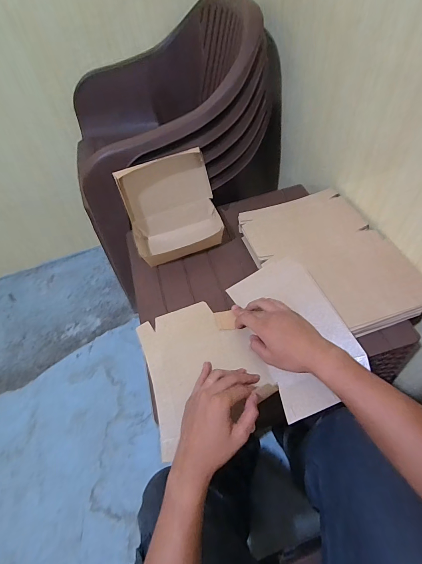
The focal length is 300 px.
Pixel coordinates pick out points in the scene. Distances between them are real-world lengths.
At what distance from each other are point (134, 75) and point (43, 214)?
763 mm

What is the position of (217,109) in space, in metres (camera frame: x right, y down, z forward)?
(0.016, -0.397, 0.694)

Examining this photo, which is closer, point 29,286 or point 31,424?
point 31,424

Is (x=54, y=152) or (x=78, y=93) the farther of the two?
(x=54, y=152)

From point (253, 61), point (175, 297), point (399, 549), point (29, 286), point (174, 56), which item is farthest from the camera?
point (29, 286)

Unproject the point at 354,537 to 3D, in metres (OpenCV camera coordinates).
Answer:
(0.203, 0.360, 0.427)

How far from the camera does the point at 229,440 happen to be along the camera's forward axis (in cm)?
37.7

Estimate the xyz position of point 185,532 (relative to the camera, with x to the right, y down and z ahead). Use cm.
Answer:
(-2.8, 27.5, 33.3)

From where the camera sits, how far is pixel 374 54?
0.494 m

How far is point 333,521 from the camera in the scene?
1.508ft

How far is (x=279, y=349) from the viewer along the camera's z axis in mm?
444

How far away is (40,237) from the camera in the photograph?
4.877 ft

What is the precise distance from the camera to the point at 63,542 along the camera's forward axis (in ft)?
2.790

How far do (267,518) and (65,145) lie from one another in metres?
1.439

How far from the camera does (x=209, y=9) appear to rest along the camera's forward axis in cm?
85.4

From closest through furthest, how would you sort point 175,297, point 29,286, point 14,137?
point 175,297 → point 14,137 → point 29,286

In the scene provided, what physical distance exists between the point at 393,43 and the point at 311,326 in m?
0.448

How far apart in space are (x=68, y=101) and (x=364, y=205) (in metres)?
1.024

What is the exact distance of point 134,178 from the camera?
614 mm

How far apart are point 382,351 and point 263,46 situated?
0.690 m

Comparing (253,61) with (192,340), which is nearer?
(192,340)

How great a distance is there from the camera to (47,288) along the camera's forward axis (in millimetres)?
1429

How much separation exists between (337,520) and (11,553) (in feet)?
3.045
